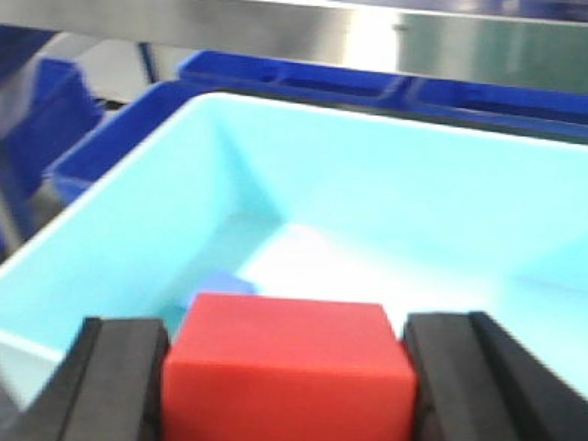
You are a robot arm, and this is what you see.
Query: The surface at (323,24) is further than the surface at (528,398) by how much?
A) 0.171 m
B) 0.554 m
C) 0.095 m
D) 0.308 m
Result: B) 0.554 m
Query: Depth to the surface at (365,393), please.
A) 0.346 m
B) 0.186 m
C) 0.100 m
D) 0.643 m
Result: C) 0.100 m
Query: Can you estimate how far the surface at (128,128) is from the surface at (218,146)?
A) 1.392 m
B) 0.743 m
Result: B) 0.743 m
